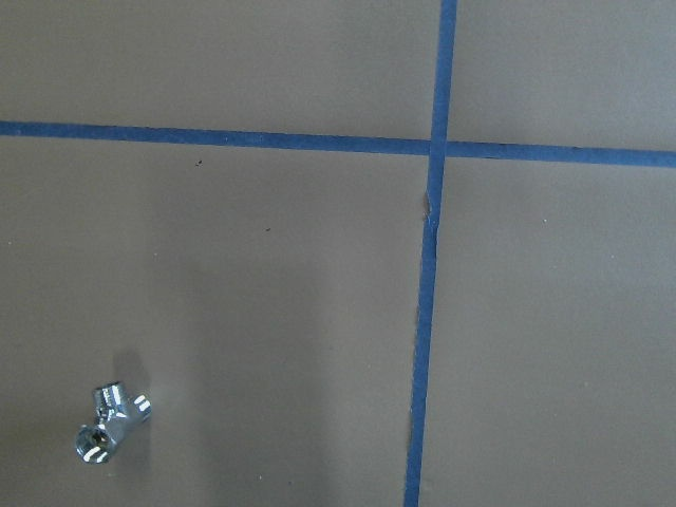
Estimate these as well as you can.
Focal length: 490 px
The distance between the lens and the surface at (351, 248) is 13.0 in.
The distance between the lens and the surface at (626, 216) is 12.6 in.
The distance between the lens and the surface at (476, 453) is 13.3 in.
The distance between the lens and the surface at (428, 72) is 12.6 in.
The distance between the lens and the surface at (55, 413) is 13.9 in.
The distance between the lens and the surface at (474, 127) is 12.6 in.
